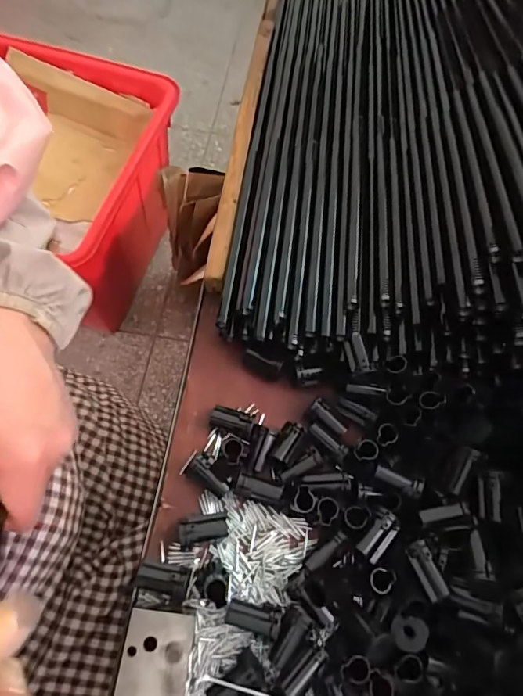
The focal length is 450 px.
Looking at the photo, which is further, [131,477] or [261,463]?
[131,477]

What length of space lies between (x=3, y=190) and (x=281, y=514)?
29.1 cm

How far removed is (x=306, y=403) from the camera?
1.224ft

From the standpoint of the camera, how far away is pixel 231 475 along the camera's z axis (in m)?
0.34

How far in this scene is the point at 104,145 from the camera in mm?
1164

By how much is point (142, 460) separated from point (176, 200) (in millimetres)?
689

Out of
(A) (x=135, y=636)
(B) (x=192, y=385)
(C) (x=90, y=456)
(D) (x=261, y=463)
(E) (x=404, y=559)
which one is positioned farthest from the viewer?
(C) (x=90, y=456)

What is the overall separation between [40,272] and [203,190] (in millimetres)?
645

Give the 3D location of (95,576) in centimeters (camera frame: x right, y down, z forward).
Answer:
(-15.4, 21.1, 41.3)

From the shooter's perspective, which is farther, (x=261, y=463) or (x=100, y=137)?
(x=100, y=137)

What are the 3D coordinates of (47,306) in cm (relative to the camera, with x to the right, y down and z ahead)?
(-13.0, -2.5, 27.1)

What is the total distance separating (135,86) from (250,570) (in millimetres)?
1111

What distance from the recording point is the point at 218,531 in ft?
1.06

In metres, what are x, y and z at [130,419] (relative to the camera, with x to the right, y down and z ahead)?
(-0.152, 0.083, 0.519)

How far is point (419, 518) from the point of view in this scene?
1.011 feet

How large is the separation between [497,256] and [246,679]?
322 mm

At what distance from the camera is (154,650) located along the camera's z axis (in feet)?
0.88

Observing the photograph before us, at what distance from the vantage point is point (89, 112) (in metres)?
1.11

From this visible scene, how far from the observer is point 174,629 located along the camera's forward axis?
0.900 ft

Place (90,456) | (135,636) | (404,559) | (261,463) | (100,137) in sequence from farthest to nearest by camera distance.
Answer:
(100,137)
(90,456)
(261,463)
(404,559)
(135,636)

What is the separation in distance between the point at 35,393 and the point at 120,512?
9.97 inches

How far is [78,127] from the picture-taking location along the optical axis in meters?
1.15

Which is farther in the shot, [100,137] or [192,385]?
[100,137]
